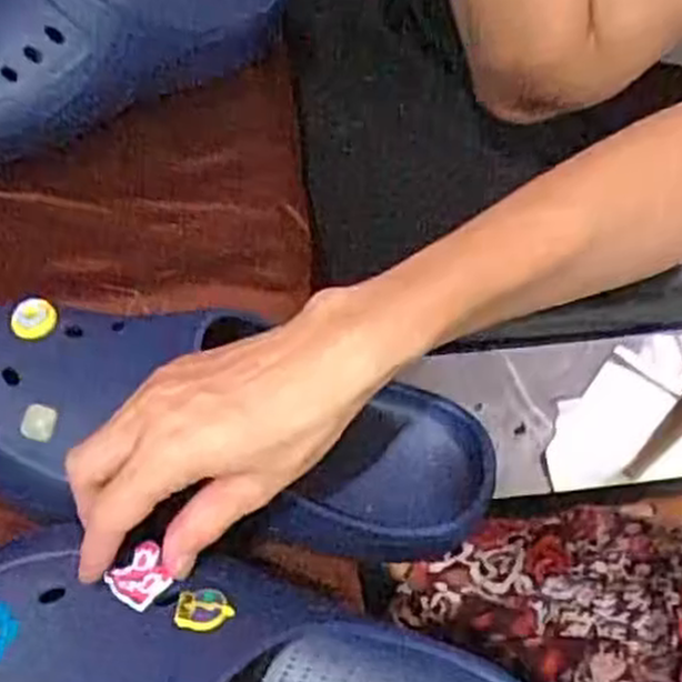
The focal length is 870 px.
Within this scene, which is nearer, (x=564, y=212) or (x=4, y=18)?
(x=564, y=212)

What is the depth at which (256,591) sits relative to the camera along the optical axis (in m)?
0.381

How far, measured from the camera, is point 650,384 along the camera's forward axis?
1262 mm

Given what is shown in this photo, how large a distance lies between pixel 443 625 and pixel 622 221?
0.269 m

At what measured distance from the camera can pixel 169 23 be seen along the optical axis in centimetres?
62.5

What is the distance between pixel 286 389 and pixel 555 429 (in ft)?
3.176

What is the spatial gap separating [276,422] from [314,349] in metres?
0.034

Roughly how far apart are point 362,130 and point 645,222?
304 mm

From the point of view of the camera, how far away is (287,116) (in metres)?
0.638

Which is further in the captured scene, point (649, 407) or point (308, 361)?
point (649, 407)

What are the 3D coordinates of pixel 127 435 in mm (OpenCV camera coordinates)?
(-88, 39, 347)

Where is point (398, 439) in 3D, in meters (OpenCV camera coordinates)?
(0.030, 0.054, 0.478)

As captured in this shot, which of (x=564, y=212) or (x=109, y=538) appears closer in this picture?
(x=109, y=538)

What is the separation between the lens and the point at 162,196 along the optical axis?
593mm

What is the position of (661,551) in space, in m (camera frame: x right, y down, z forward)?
(0.172, 0.115, 0.485)

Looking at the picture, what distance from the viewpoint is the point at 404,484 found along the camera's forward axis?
18.60 inches

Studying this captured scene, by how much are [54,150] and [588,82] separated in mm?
340

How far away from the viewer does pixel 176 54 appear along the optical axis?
613 mm

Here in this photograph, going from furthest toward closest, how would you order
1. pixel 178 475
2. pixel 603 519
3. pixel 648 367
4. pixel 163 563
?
pixel 648 367 > pixel 603 519 > pixel 163 563 > pixel 178 475

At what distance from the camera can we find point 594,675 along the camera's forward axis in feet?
1.421

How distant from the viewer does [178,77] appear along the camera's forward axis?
24.51 inches

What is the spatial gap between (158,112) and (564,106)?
0.263m

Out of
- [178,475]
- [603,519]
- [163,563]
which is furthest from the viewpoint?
[603,519]
